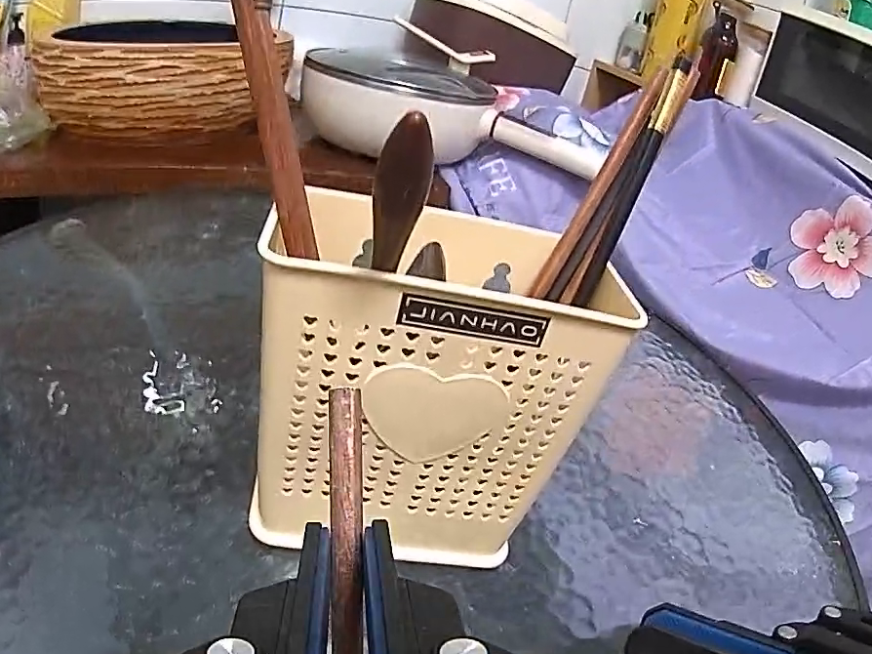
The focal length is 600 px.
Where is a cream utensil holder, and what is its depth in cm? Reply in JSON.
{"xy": [479, 470], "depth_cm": 25.3}
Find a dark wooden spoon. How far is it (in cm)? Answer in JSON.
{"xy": [406, 168], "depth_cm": 14.6}
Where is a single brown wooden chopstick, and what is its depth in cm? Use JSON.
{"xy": [347, 431], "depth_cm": 14.0}
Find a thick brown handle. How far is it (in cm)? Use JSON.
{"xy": [274, 119], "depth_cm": 19.9}
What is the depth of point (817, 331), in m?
0.603
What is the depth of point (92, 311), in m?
0.420
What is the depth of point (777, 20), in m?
0.726
